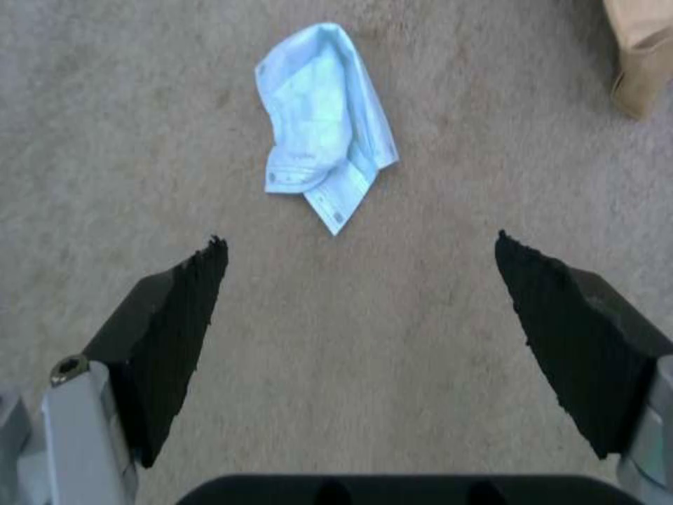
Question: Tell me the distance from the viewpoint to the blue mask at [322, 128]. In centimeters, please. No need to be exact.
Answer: 27

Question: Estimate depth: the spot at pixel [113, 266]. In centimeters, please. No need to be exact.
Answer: 28

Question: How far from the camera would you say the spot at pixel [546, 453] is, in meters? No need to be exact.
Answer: 0.26

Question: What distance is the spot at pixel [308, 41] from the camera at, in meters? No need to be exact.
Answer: 0.28

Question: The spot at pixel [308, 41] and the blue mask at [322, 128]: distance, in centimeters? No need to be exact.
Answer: 6

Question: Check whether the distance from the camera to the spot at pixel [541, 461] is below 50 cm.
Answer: Yes

